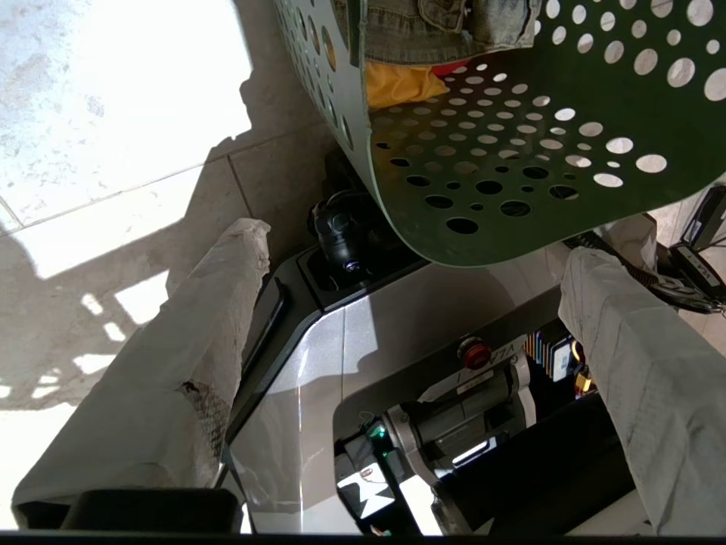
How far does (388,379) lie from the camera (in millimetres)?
423

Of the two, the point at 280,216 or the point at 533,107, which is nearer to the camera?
the point at 533,107

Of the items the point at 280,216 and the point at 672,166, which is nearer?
the point at 672,166

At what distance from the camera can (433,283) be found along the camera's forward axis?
378 mm

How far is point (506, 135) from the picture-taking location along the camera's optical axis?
400 mm

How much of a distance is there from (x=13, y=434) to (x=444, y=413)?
0.563 m

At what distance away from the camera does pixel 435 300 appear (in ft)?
1.278

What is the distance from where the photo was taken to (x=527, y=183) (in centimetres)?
34.7

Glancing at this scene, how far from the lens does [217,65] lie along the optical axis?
50.7cm

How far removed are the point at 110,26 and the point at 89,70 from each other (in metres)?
0.045

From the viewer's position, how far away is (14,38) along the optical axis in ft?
1.412

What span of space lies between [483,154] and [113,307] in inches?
18.77

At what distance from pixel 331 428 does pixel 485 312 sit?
0.166 meters

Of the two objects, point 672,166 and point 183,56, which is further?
point 183,56

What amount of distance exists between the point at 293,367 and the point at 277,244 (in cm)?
30.7

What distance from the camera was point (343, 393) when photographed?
1.338ft

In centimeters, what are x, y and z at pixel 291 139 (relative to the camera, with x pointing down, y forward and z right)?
(-15.6, 58.2, -8.4)

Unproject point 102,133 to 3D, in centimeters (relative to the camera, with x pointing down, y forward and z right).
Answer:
(-13.9, 49.7, -26.0)

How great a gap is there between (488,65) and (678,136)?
8.02 inches

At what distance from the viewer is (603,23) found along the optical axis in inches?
15.64

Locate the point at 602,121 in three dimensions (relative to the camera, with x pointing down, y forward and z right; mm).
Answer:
(-121, 393, 192)
